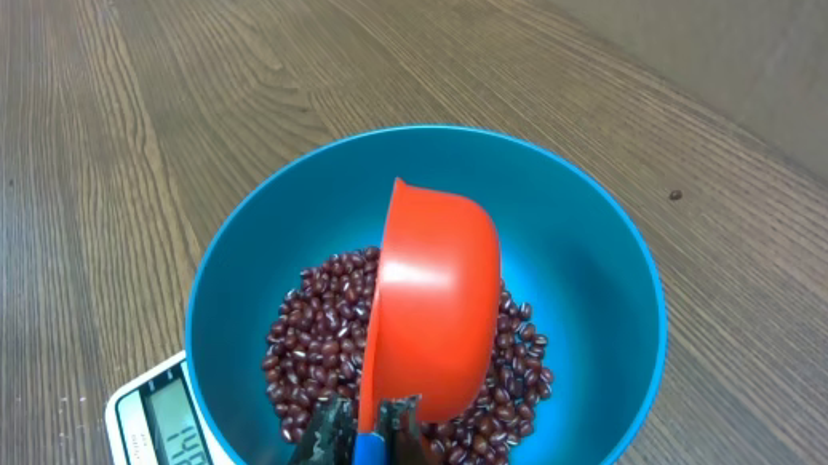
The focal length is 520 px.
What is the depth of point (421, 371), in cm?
11.7
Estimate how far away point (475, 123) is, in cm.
39.3
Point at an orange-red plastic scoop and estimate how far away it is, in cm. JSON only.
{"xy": [438, 274], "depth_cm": 11.6}
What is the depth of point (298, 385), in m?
0.21
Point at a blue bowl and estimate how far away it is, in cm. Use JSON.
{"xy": [577, 262], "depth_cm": 21.9}
